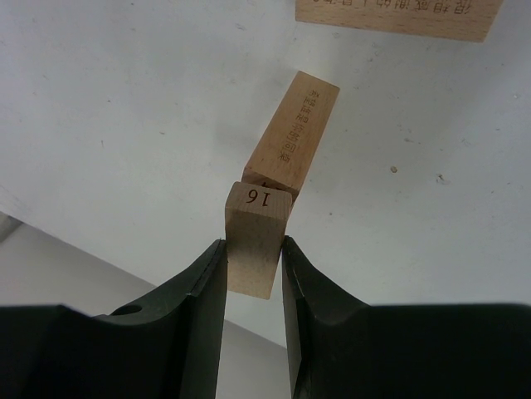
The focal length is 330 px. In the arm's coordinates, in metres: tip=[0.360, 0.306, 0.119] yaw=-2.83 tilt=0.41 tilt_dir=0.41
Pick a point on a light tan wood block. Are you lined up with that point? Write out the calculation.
Light tan wood block: pixel (257, 211)
Where the gripper would land: (255, 244)
Error right in the picture ≈ 0.001 m
Error up in the picture ≈ 0.027 m
Picture right, in the arm's axes = (cos(yaw), sin(yaw)) = (cos(-2.83), sin(-2.83)) = (-0.952, -0.307)
Picture up, in the arm's axes = (-sin(yaw), cos(yaw)) = (0.307, -0.952)
Move = error right × picture right + error up × picture up = 0.001 × (-0.952, -0.307) + 0.027 × (0.307, -0.952) = (0.007, -0.026) m
Target = tip + move = (0.360, 0.306) + (0.007, -0.026) = (0.367, 0.280) m
Distance to move = √(0.007² + (-0.026)²) = 0.027 m
Lined up (within 0.02 m)? 0.027 ≥ 0.02, so no
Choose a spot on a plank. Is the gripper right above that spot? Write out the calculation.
Plank: pixel (279, 162)
Where the gripper would land: (255, 244)
Error right in the picture ≈ 0.001 m
Error up in the picture ≈ 0.030 m
Picture right, in the arm's axes = (cos(yaw), sin(yaw)) = (cos(-2.83), sin(-2.83)) = (-0.952, -0.307)
Picture up, in the arm's axes = (-sin(yaw), cos(yaw)) = (0.307, -0.952)
Move = error right × picture right + error up × picture up = 0.001 × (-0.952, -0.307) + 0.030 × (0.307, -0.952) = (0.008, -0.029) m
Target = tip + move = (0.360, 0.306) + (0.008, -0.029) = (0.368, 0.277) m
Distance to move = √(0.008² + (-0.029)²) = 0.030 m
Lined up (within 0.02 m)? 0.030 ≥ 0.02, so no
